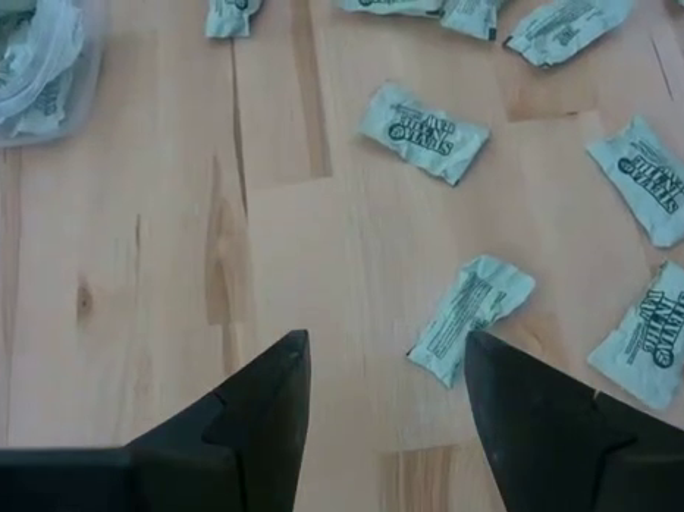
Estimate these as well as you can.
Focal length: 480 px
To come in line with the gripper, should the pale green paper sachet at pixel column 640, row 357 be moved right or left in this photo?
Left

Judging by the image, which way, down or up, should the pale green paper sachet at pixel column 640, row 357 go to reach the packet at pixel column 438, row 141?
Up

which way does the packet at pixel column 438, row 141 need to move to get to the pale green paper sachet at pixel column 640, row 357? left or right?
Right

